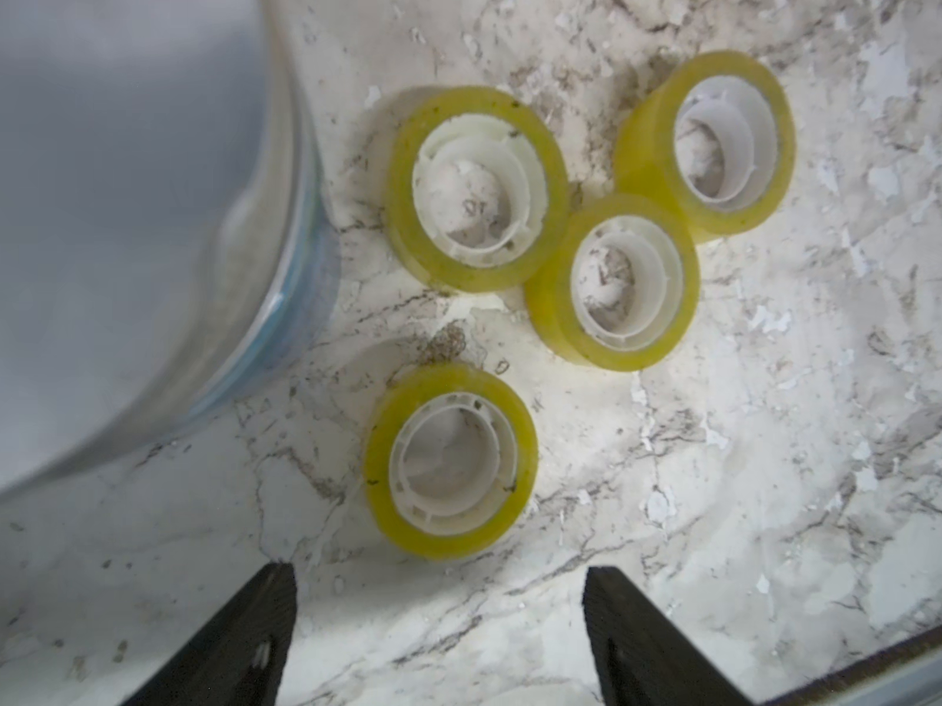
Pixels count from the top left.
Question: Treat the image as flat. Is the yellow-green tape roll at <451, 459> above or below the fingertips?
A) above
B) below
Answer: A

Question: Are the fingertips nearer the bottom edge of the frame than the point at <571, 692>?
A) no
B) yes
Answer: A

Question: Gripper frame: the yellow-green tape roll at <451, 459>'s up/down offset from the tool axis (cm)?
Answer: 0.6 centimetres up.

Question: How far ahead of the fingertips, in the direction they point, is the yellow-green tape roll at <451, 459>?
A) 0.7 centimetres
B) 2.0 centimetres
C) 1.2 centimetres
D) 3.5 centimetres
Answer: D

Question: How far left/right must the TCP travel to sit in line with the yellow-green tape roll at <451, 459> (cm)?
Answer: 0.4 centimetres to the right.

